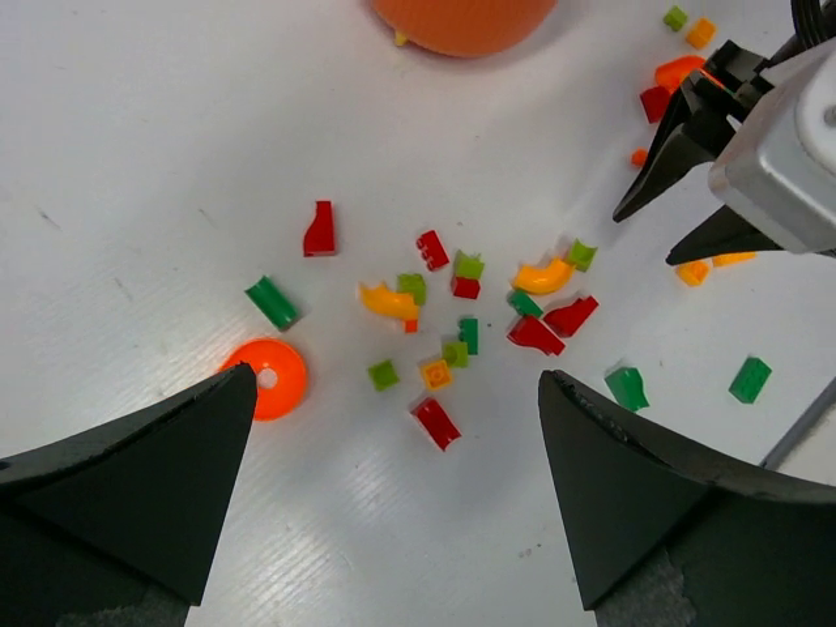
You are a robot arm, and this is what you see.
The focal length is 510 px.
In the camera's view, which way, right or left, should the orange curved lego at [532, 280] be pushed to move it toward the gripper? Answer: left
If someone looks at a mirrored copy of this photo, which side, left or right, should they search for the small orange brick at [692, 273]? Answer: left
Which direction, right or left, would the green brick at [747, 385] need to go to end up on the other side of the orange curved lego at [532, 280] as seen by the camera? Answer: left
From the camera's view, which way, right or left, would the small orange brick at [692, 273] need to slide to meet the gripper? Answer: left
Which half of the photo, left or right, would you crop off to get rid of the green brick at [747, 385]? Answer: right
